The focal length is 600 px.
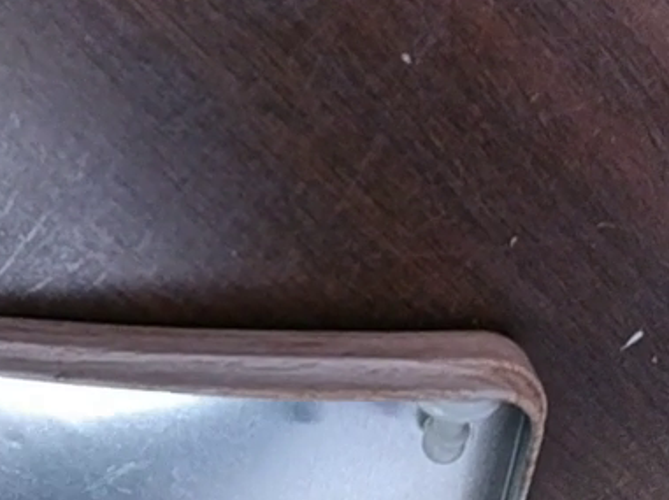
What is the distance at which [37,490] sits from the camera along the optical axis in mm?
121

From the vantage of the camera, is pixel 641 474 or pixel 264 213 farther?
pixel 641 474

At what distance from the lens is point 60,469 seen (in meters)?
0.12

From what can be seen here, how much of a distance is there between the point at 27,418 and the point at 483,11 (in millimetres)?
118

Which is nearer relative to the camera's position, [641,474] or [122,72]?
[122,72]

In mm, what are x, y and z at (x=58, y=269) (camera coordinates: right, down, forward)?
(-50, 4, 101)

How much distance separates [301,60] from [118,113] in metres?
0.03

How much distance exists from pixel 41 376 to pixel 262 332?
0.134ft

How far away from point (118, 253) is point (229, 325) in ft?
0.08

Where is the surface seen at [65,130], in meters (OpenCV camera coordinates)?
(-0.045, -0.020, 0.092)

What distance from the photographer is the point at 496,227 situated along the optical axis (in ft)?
0.33

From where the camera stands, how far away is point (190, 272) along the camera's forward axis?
0.10 meters

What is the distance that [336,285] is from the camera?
10.3 centimetres

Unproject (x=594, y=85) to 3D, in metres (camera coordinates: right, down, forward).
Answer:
(0.043, -0.027, 0.090)

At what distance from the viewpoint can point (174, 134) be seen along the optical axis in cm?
9.3

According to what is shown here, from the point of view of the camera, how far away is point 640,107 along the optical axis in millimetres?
92

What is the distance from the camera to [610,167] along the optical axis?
0.314 ft

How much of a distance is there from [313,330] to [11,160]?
62 millimetres

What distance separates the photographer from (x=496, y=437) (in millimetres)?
115

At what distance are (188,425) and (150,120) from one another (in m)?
0.06

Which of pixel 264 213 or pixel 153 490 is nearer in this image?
pixel 264 213
